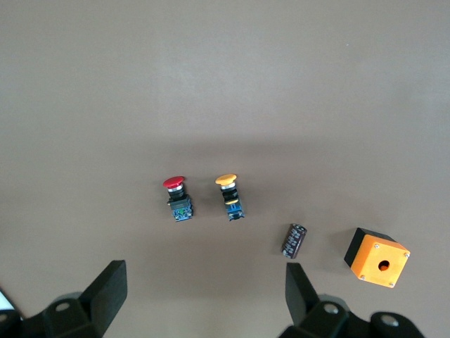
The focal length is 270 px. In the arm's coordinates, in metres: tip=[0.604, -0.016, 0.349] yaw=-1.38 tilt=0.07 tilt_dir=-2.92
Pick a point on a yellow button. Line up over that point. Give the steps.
Yellow button: at (226, 179)
Spot straight below the gripper: (218, 166)
Gap right in the image ≈ 0.013 m
Gap up in the image ≈ -0.019 m
Image right, in the arm's axes = (cos(yaw), sin(yaw)) = (cos(-1.38), sin(-1.38)) = (0.190, -0.982)
Image up, in the arm's axes = (-sin(yaw), cos(yaw)) = (0.982, 0.190)
Move = gap right × image right + gap up × image up = 0.013 × (0.190, -0.982) + (-0.019) × (0.982, 0.190) = (-0.016, -0.016) m
Target = tip + move = (0.604, -0.016) + (-0.016, -0.016) = (0.588, -0.032) m
Length of the move = √((-0.016)² + (-0.016)²) = 0.023 m
Already lined up (within 0.02 m)? 0.023 ≥ 0.02, so no
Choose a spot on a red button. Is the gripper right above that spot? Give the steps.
Red button: at (172, 182)
Spot straight below the gripper: (218, 166)
Gap right in the image ≈ -0.083 m
Gap up in the image ≈ -0.024 m
Image right, in the arm's axes = (cos(yaw), sin(yaw)) = (cos(-1.38), sin(-1.38)) = (0.190, -0.982)
Image up, in the arm's axes = (-sin(yaw), cos(yaw)) = (0.982, 0.190)
Move = gap right × image right + gap up × image up = -0.083 × (0.190, -0.982) + (-0.024) × (0.982, 0.190) = (-0.039, 0.077) m
Target = tip + move = (0.604, -0.016) + (-0.039, 0.077) = (0.565, 0.061) m
Length of the move = √((-0.039)² + 0.077²) = 0.086 m
Lined up (within 0.02 m)? 0.086 ≥ 0.02, so no
